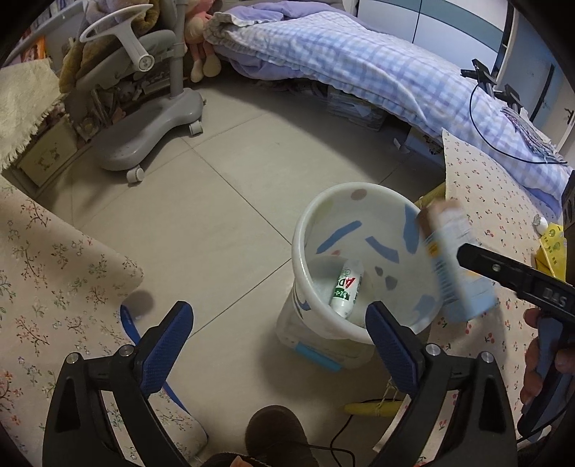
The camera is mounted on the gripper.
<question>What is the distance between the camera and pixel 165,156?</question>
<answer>It's 0.760m away.</answer>
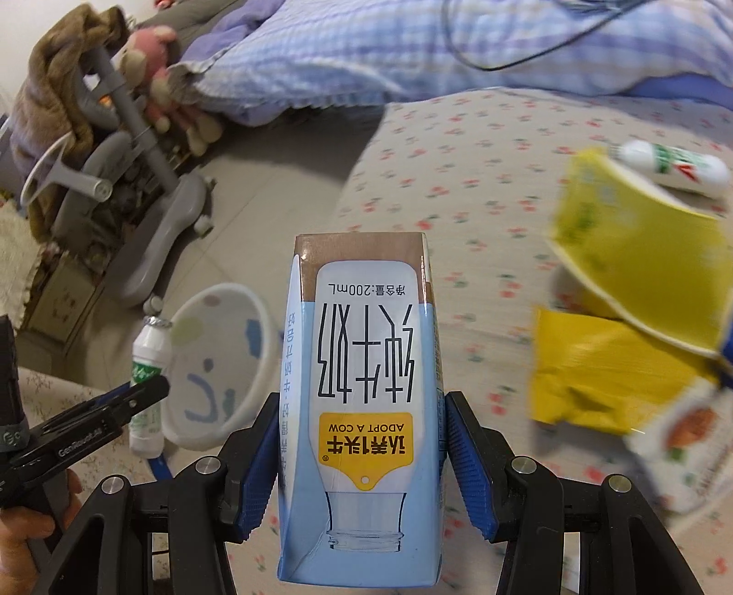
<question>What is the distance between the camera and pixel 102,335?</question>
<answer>It's 1.097m away.</answer>
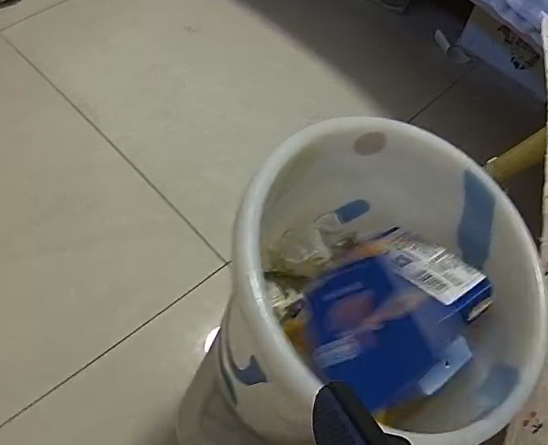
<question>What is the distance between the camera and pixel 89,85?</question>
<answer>It's 0.691m away.</answer>
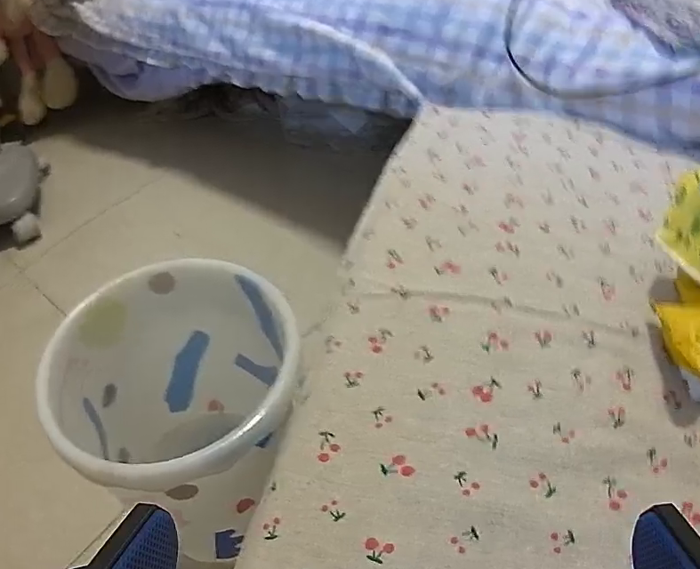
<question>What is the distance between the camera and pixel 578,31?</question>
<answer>It's 0.581m away.</answer>
